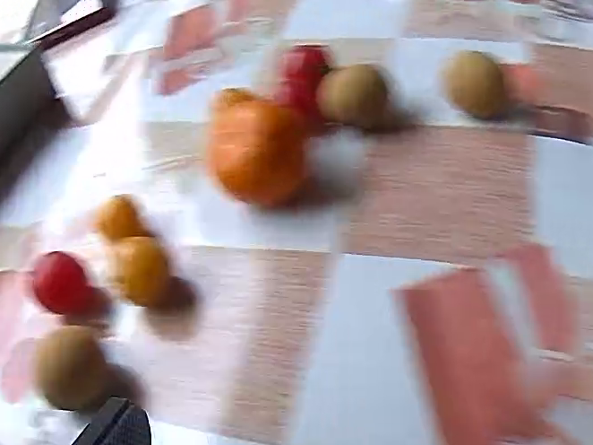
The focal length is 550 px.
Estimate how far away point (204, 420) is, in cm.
14.9
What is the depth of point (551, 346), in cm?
15.3
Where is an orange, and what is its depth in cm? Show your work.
Position in the image: (255, 154)
Endpoints: (256, 99), (256, 205)
Apparent size = 205 − 99 = 106 px
Physical size ≈ 3.6 cm
Depth = focal length × physical size / apparent size = 550 × 3.6 / 106 = 18.7 cm
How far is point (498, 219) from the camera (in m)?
0.18
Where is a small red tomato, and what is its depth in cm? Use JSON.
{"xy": [61, 287], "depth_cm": 16.6}
